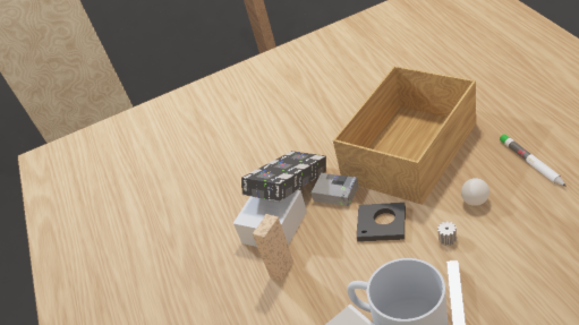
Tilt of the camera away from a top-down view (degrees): 50°
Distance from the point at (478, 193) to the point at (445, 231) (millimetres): 78 mm
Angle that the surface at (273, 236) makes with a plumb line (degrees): 1°
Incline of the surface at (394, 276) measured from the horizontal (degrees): 90°
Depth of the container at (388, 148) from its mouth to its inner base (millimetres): 84 mm
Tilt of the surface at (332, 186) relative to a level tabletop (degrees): 0°
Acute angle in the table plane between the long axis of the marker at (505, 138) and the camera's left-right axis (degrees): 64°
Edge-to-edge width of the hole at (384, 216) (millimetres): 32 mm
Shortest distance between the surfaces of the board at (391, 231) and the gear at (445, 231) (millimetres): 47 mm
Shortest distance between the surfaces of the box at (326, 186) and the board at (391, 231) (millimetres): 18 mm
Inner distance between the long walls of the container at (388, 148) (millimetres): 137 mm
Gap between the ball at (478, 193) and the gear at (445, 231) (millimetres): 49 mm
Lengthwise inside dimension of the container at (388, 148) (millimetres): 192 mm
